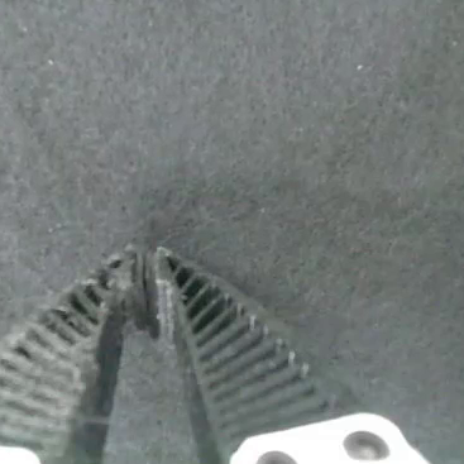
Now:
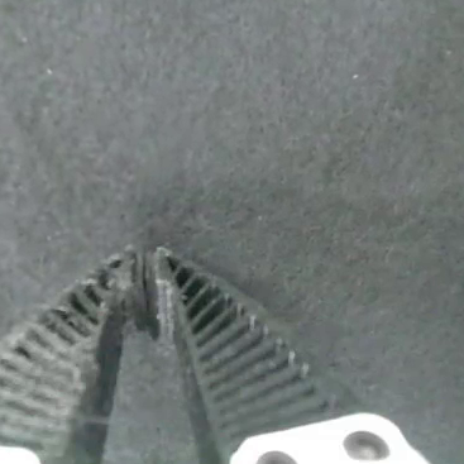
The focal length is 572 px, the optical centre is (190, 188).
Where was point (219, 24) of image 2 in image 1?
[222, 14]
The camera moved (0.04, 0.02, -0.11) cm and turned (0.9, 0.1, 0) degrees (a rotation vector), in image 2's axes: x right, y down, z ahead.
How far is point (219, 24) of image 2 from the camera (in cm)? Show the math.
In image 1: (222, 14)
Lens distortion: small
Without the rotation = (222, 14) rotated by (-0.9, -0.1, 0) degrees = (221, 24)
Parallax in x = 221 - 219 = 2 px, too small to triangulate
Depth ≈ 14.2 cm
